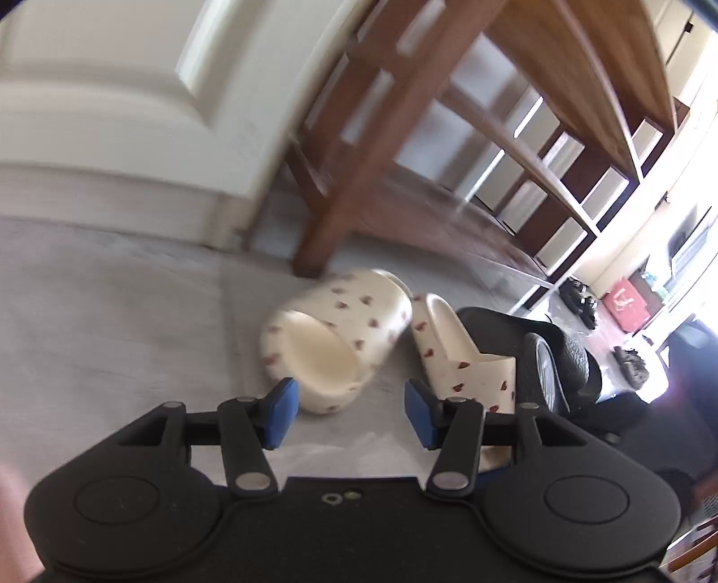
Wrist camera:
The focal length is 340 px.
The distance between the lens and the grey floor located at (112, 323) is 22.5 cm.
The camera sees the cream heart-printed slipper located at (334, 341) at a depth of 27.4 cm.
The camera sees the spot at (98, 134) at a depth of 19.0 cm.
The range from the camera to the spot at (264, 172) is 30.3 cm.
